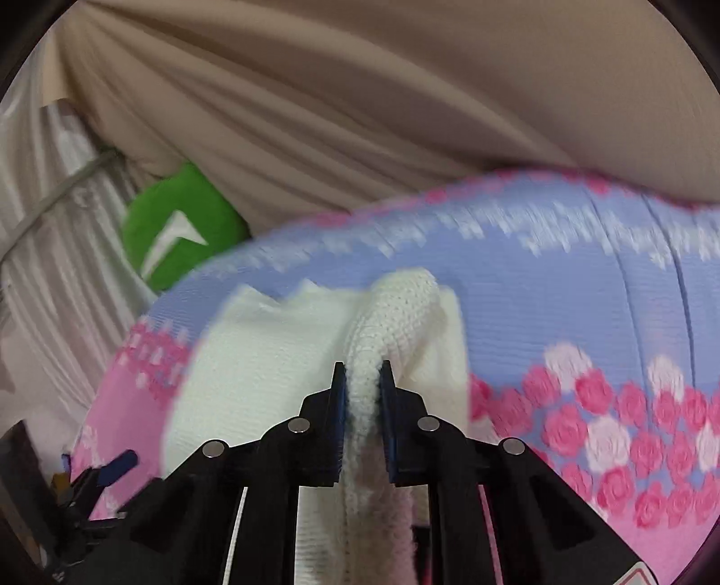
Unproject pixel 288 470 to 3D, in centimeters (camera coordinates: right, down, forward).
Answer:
(-1.9, 4.4, 6.4)

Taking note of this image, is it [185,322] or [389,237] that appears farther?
[185,322]

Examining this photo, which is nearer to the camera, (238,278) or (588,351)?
(588,351)

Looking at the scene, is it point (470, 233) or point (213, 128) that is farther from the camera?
point (213, 128)

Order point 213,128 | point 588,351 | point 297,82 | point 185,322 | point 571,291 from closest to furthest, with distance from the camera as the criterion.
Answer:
point 588,351 < point 571,291 < point 297,82 < point 213,128 < point 185,322

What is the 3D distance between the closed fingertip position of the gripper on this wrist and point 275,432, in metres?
0.06

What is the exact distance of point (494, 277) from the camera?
0.695 ft

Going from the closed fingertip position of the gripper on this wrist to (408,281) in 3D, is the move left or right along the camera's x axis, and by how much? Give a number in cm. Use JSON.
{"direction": "right", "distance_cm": 2.7}

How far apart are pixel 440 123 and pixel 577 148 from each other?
144 millimetres

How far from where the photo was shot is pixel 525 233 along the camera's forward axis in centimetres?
22.5

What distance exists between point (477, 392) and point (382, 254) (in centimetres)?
16.8

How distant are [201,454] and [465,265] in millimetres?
229

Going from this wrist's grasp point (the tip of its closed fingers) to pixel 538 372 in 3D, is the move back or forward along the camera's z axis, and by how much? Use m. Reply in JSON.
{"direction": "forward", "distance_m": 0.026}

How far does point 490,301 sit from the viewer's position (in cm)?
20.2

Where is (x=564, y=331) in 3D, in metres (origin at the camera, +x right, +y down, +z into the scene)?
(0.147, 0.019, 0.162)

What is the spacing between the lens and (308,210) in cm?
41.6

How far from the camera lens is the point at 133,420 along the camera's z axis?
11.42 inches

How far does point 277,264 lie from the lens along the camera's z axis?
0.36 meters

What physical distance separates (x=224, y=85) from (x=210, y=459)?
0.41m

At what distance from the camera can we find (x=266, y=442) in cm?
7.2

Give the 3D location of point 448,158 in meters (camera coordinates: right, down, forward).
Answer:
(0.098, -0.164, 0.272)

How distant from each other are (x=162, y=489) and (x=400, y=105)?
12.39 inches

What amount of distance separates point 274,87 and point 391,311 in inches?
11.69

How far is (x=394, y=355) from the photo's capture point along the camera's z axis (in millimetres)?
133

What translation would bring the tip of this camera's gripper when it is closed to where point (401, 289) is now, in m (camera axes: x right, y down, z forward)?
(0.022, -0.045, 0.028)

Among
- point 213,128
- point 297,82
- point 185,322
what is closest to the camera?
point 297,82

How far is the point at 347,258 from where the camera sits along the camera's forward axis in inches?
12.01
